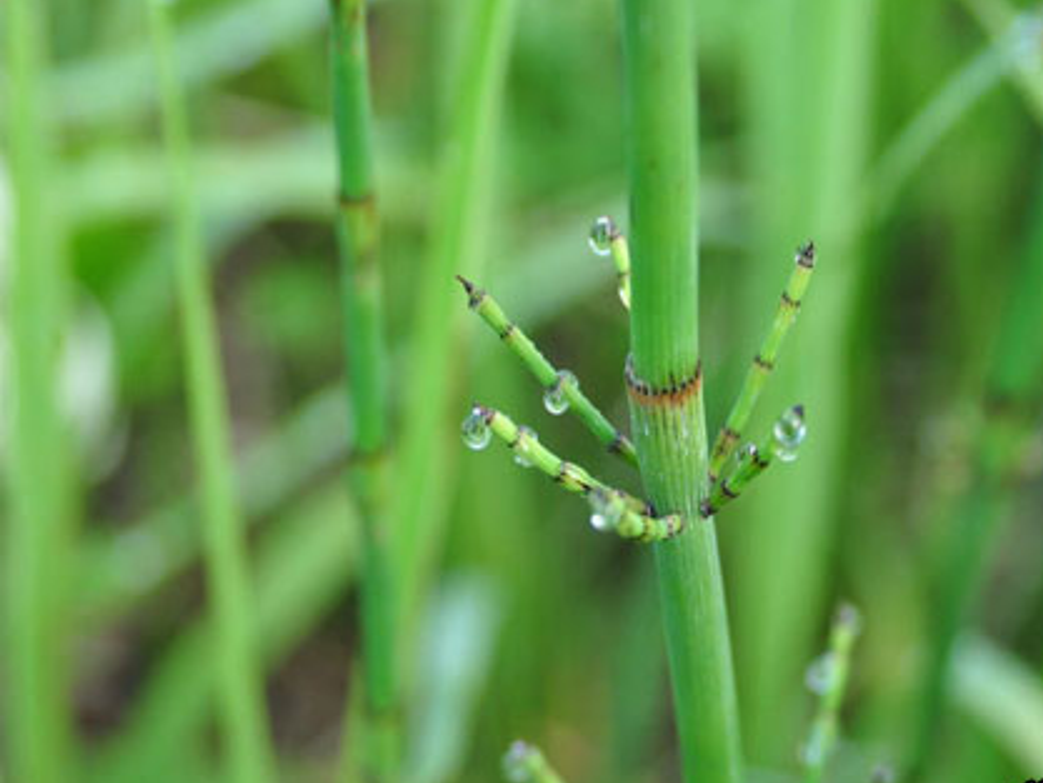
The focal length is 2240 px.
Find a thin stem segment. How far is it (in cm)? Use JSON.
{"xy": [764, 361], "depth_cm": 16.1}
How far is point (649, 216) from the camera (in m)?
0.15
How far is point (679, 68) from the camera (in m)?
0.14
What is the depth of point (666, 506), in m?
0.16
